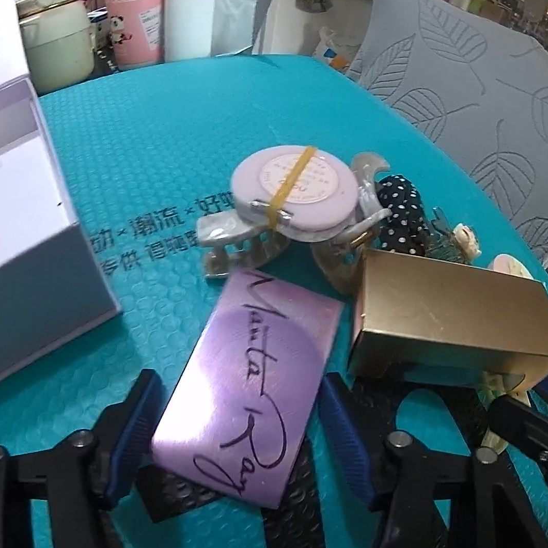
Input: What does the purple box seen at (234,421) measure across?
Output: approximately 1.9 in
Input: Say how far the gold box seen at (429,320) is from the yellow clip seen at (283,192).
Output: approximately 3.0 in
